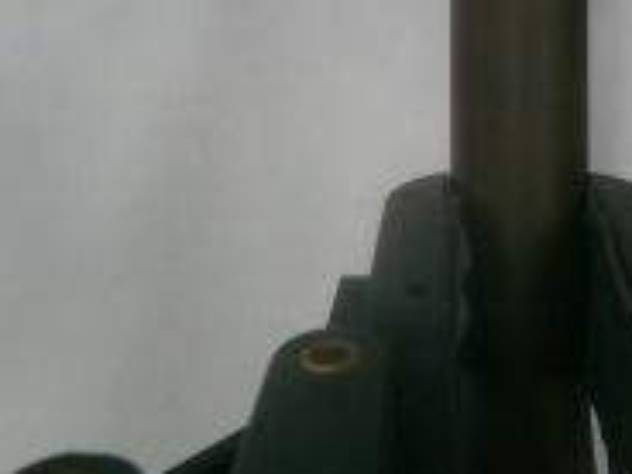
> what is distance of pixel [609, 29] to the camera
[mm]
approx. 217 mm
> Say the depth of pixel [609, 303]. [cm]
approx. 7.4 cm
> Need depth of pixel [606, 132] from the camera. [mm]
approx. 207 mm
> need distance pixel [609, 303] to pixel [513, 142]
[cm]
approx. 2.0 cm
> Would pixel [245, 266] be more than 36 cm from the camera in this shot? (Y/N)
N
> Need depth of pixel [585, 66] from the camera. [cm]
approx. 8.3 cm
